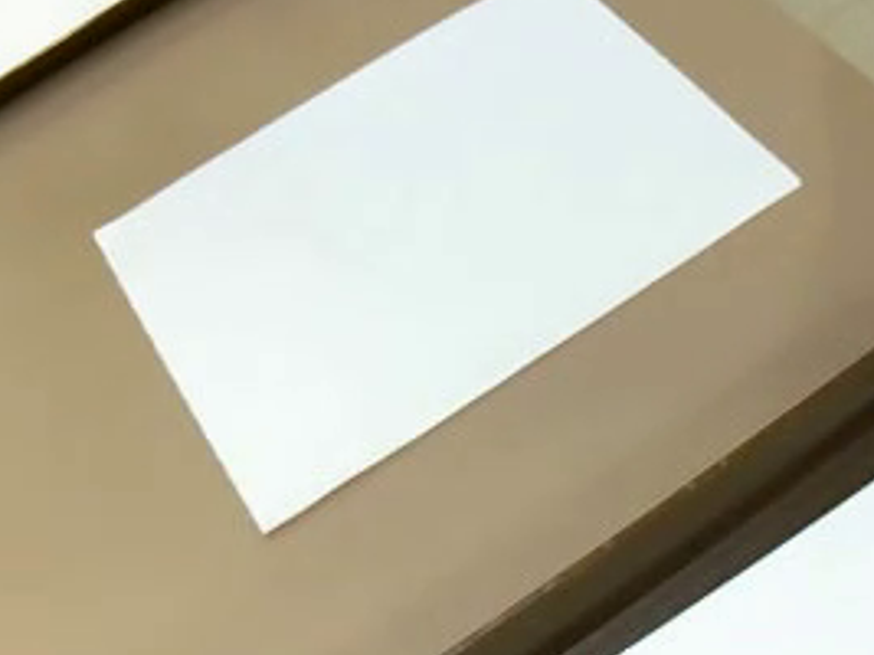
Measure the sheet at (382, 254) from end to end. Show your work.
Physical size ~ 29.2 cm
Edges: (177, 385), (671, 70)
Apparent size = sqrt((671 - 177)**2 + (385 - 70)**2) = 586 px
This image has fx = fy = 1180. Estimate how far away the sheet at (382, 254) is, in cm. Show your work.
Depth = focal length * physical size / apparent size = 1180 * 29.2 / 586 = 58.8 cm
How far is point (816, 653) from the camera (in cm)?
43.4
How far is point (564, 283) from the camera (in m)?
0.538
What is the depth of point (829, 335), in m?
0.507
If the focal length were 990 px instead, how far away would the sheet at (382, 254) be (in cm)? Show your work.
Depth = focal length * physical size / apparent size = 990 * 29.2 / 586 = 49.3 cm
